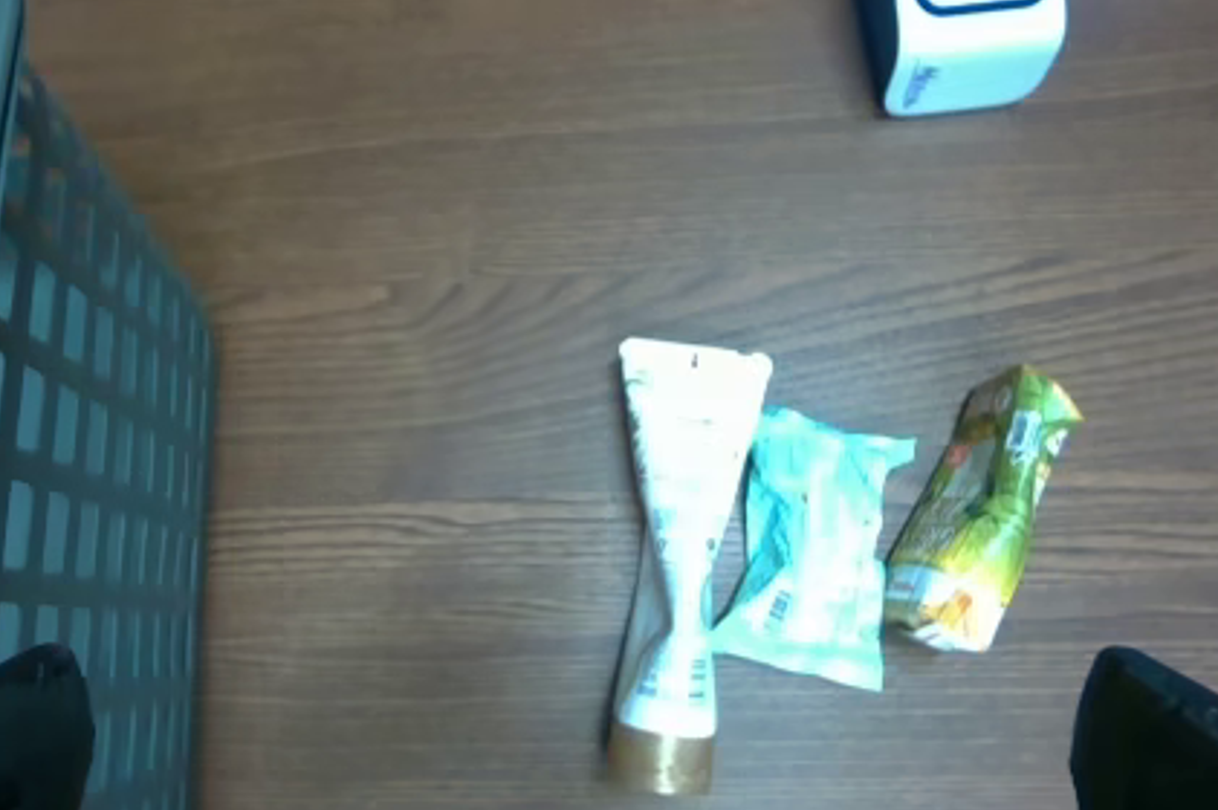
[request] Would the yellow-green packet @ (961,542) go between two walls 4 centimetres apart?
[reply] no
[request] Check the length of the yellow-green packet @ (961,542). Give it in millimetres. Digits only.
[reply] 136
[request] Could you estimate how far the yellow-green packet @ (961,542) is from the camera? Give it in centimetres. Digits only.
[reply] 42.3
